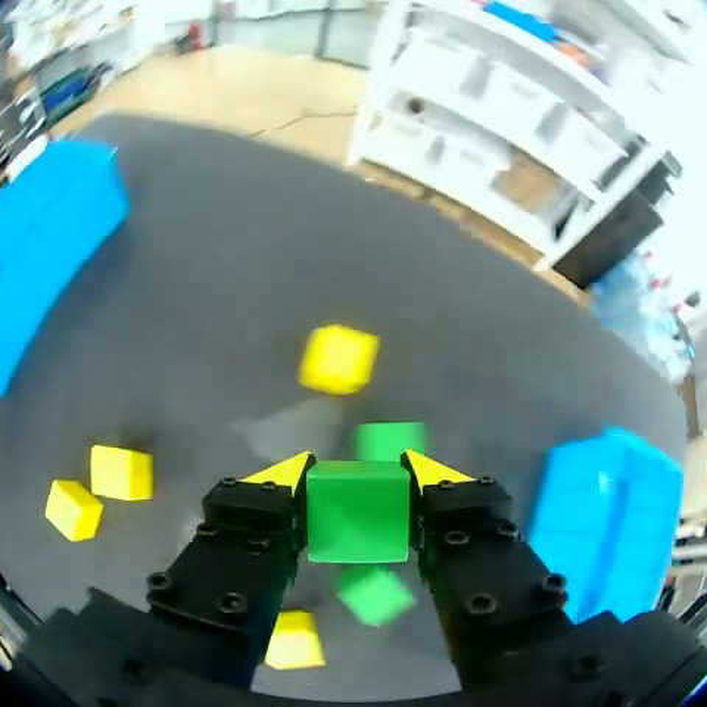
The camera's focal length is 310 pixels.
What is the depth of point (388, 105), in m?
1.044
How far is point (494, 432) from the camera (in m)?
0.216
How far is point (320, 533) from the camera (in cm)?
8.5
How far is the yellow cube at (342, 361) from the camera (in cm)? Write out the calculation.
True span ~ 4.1 cm
Endpoints: (306, 351), (371, 369)
Apparent span = sqrt((371 - 306)**2 + (369 - 351)**2) = 67 px
Distance from the camera = focal length * true span / apparent span = 310 * 4.1 / 67 = 19.0 cm
